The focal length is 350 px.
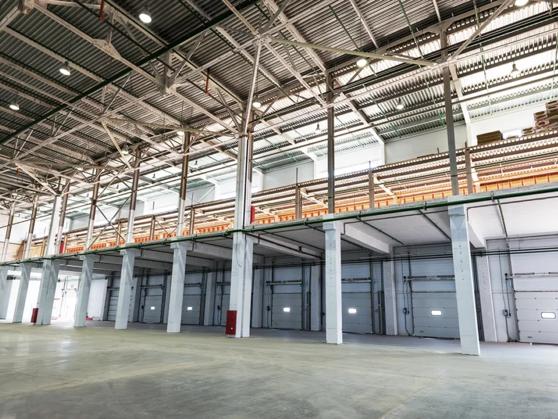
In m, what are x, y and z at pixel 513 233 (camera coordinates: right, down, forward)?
(13.09, 1.35, 19.01)

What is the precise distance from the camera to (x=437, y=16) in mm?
14794

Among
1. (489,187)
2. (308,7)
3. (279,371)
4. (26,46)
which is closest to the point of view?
(279,371)

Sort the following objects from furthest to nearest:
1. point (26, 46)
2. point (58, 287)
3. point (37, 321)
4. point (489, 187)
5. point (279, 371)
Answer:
point (58, 287)
point (37, 321)
point (489, 187)
point (26, 46)
point (279, 371)

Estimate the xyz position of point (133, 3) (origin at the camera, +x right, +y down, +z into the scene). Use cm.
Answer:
(-603, -853, 1457)

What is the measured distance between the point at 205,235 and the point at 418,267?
1353 centimetres

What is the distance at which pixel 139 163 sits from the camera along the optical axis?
26502 millimetres

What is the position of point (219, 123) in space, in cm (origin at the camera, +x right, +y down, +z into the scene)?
(-357, -521, 2119)

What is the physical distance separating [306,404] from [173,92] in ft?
54.0

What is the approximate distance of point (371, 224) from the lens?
17295 millimetres

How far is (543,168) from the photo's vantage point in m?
18.9

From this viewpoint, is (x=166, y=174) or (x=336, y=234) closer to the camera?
(x=336, y=234)

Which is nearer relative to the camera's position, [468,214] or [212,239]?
[468,214]

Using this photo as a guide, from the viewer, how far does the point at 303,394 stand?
604 centimetres

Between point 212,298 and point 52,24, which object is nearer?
point 52,24

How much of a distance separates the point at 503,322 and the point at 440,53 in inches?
577

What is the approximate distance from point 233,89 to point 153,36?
18.9ft

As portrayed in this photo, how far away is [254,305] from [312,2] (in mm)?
21715

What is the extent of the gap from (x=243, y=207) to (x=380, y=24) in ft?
36.9

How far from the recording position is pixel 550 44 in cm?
1586

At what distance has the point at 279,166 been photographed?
30.1m

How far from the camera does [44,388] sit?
6405 mm

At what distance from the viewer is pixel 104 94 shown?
20.5 m
